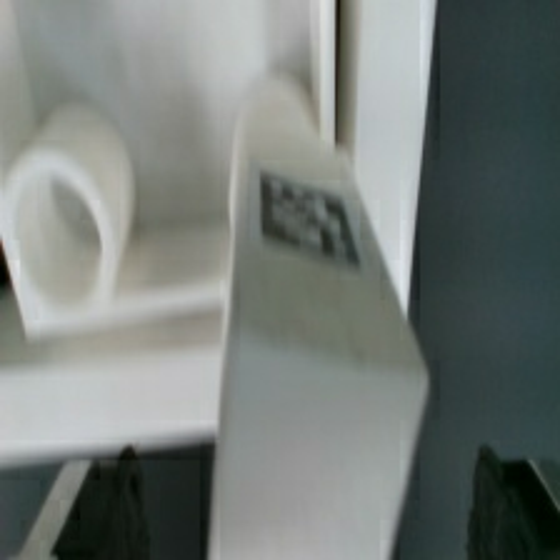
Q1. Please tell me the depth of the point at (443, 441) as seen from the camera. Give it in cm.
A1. It's 20 centimeters away.

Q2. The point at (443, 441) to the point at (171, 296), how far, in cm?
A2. About 14 centimeters, straight-line.

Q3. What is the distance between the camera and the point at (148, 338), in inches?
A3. 6 inches from the camera.

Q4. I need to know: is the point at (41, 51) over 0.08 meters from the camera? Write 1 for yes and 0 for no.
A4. 1

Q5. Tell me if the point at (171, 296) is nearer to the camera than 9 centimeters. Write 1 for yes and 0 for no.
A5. 0

